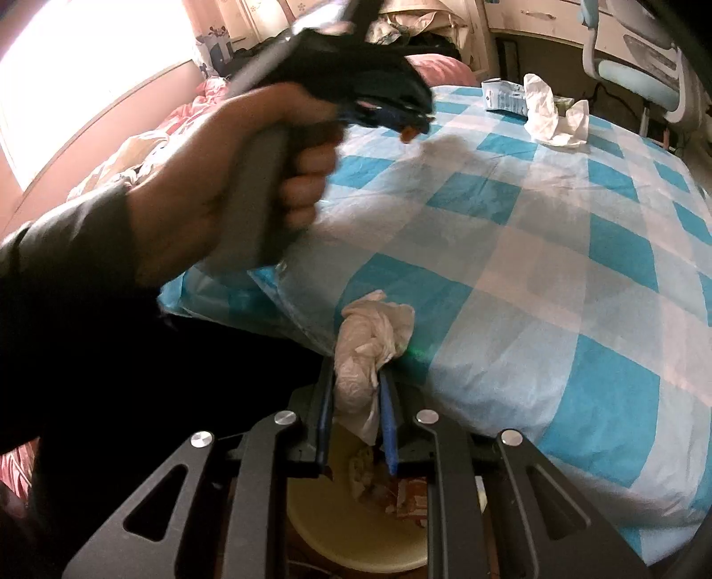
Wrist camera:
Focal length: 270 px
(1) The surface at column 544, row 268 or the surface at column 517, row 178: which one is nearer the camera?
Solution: surface at column 544, row 268
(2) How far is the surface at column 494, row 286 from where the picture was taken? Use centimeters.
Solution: 11.9
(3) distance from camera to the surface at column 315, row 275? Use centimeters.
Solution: 15.5
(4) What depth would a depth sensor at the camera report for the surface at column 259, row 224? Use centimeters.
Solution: 12.0
